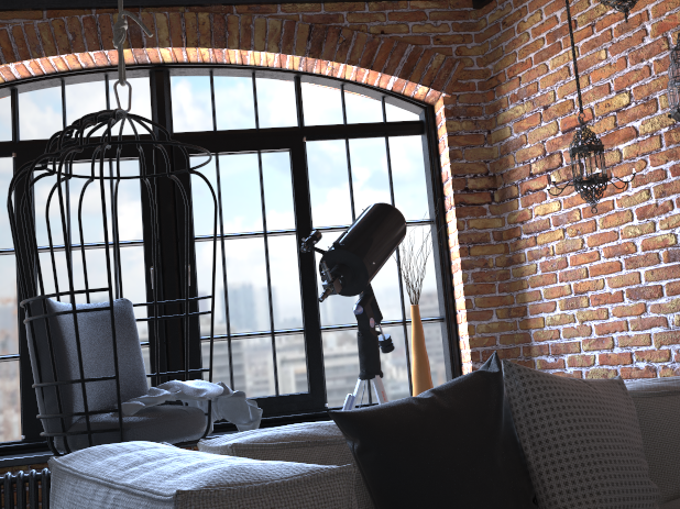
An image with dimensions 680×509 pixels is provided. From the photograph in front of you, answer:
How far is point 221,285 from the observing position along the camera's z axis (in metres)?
42.6

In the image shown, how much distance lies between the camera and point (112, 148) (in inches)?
199

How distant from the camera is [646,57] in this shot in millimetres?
3958

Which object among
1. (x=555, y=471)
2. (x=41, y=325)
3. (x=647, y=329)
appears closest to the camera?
(x=555, y=471)

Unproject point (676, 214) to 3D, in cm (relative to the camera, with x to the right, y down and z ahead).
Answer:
(135, -16, 385)

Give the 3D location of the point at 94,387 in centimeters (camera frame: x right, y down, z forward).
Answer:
(-81, 44, 332)

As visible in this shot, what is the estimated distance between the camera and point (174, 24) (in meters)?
4.88

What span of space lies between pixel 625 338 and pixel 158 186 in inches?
96.1

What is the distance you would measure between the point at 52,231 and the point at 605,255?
39.6 m

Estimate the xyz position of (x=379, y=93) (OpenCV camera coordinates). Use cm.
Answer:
(21, -87, 525)

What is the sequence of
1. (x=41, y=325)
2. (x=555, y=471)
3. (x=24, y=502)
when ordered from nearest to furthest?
(x=555, y=471) < (x=41, y=325) < (x=24, y=502)

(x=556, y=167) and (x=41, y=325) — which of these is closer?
(x=41, y=325)

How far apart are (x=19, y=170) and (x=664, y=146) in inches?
97.0

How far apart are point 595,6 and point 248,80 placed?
132 ft

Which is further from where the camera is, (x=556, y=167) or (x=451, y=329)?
(x=451, y=329)

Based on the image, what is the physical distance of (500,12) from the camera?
4.91 metres

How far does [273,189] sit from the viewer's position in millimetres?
43212

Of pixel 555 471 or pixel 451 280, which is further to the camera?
pixel 451 280

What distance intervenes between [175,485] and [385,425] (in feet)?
2.38

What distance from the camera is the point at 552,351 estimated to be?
4630 mm

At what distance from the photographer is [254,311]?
42524mm

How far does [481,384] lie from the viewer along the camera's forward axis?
7.27ft

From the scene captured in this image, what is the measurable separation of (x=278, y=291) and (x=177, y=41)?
38.0 metres
